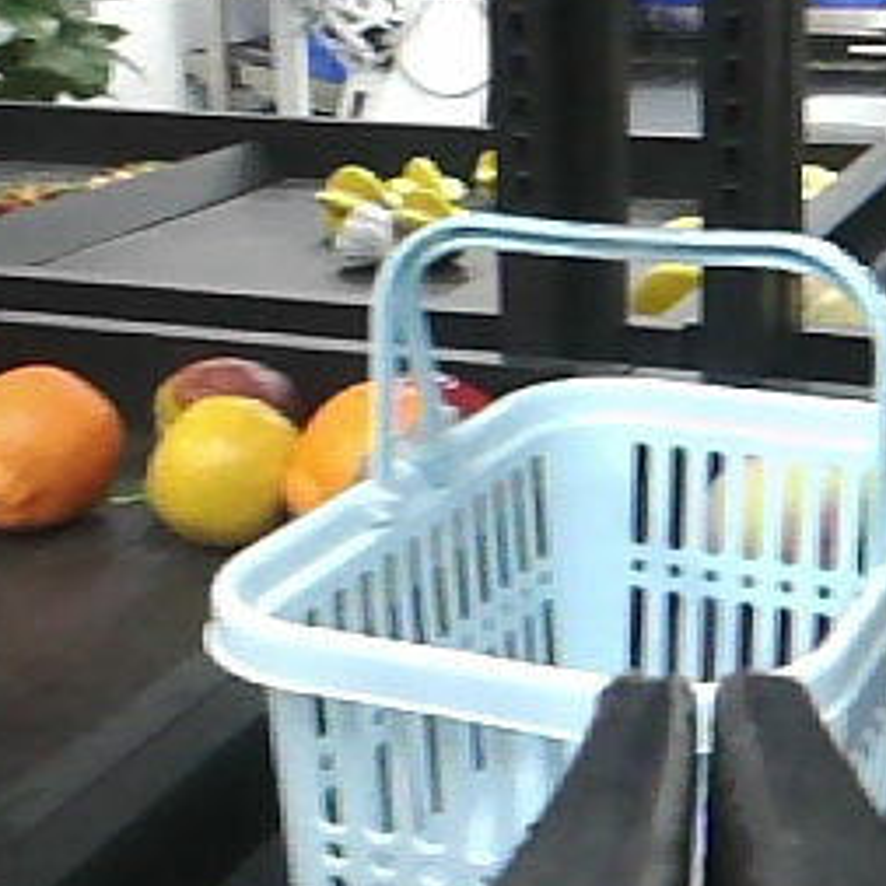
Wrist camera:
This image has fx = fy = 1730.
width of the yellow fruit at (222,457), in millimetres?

Around 70 millimetres

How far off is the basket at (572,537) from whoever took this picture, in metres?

Around 0.737 metres

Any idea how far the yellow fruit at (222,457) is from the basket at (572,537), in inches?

Around 11.0 inches

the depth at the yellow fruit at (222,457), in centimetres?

Around 92.9 centimetres

